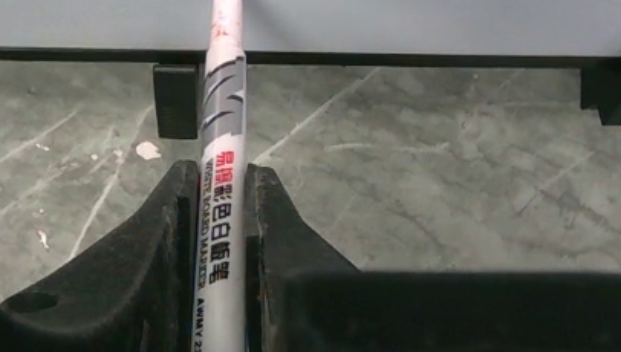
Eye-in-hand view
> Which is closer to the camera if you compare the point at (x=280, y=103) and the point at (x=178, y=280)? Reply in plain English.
That would be the point at (x=178, y=280).
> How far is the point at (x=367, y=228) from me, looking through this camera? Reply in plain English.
The depth is 248mm.
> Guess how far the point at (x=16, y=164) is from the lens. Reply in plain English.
Its depth is about 221mm.
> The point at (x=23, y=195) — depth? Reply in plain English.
The camera is 222mm from the point at (x=23, y=195).
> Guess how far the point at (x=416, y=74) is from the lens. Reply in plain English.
Depth: 247mm.
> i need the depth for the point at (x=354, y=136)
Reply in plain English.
It's roughly 244mm from the lens.
